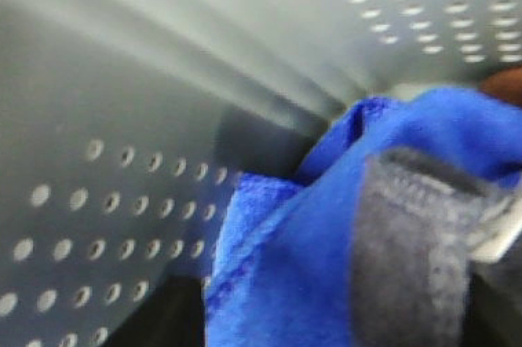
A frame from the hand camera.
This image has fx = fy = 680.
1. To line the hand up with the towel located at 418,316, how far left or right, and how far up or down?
18 mm to the right and 0 mm up in the tool frame.
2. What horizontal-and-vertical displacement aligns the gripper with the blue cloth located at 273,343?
Translate 9 mm to the left and 17 mm down.
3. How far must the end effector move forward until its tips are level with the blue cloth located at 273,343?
18 mm or so.
